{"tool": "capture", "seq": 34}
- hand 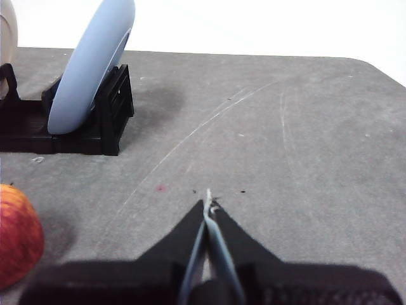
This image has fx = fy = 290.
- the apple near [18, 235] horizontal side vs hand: left
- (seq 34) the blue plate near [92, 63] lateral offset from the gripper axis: left 11cm
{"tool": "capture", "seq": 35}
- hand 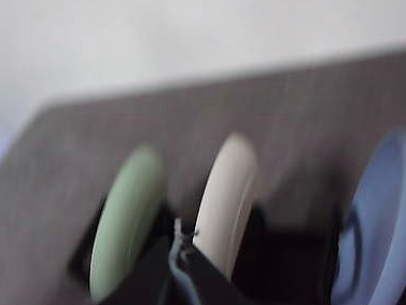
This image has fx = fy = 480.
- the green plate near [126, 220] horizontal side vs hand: left
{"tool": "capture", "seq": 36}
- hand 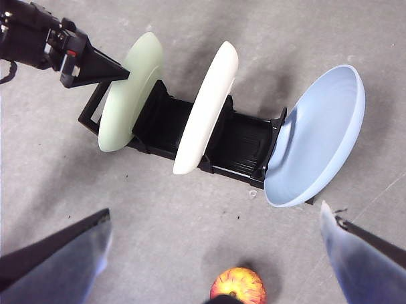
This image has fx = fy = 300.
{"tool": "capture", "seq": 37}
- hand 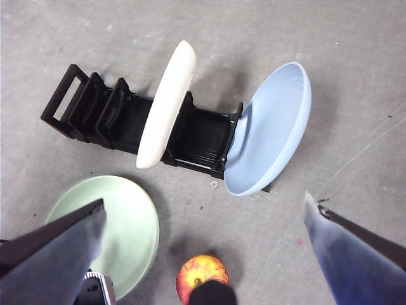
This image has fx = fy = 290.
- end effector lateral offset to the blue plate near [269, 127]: right 9cm
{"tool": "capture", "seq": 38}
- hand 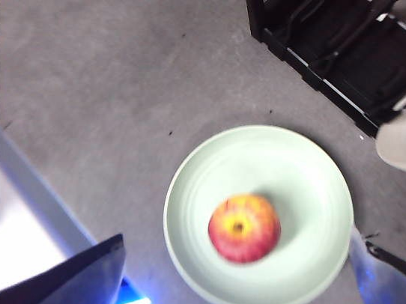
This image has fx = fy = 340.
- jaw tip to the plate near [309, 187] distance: 25cm
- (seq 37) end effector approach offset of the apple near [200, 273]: 17cm
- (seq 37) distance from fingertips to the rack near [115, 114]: 44cm
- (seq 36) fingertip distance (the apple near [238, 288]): 4cm
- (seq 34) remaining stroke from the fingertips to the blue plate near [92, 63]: 17cm
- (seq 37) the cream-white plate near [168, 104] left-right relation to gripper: left
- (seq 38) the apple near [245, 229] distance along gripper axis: 16cm
